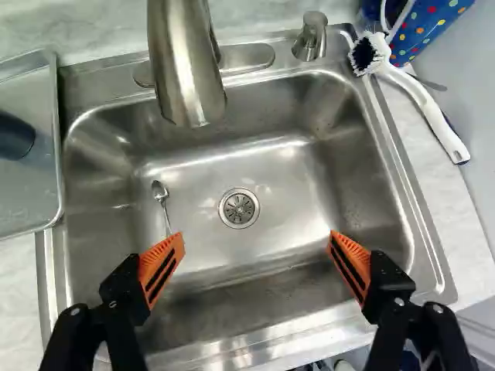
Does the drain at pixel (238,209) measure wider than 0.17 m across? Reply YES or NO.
NO.
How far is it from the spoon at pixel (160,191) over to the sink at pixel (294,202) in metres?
Around 0.364 m.
